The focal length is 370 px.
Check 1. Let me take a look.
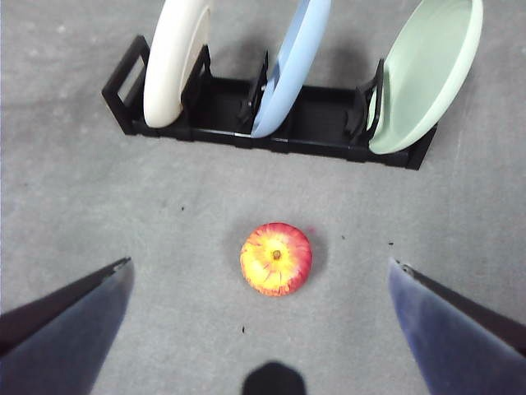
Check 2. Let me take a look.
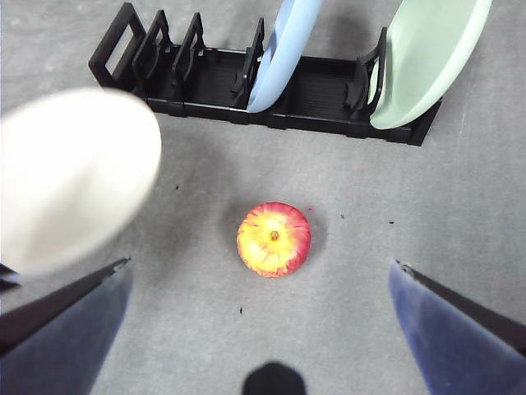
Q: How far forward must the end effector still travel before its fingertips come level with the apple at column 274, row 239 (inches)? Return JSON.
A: {"result_in": 7}
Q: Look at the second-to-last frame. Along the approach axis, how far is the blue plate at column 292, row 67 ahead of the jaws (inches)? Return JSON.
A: {"result_in": 10}
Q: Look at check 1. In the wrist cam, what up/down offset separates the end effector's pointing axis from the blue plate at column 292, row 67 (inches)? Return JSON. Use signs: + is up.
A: {"up_in": 2}
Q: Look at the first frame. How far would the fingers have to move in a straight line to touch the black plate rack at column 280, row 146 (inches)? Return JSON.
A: {"result_in": 14}
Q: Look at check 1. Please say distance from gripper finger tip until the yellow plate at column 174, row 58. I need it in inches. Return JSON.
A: {"result_in": 13}
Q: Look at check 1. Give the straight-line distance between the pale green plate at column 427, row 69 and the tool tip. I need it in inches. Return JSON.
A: {"result_in": 15}
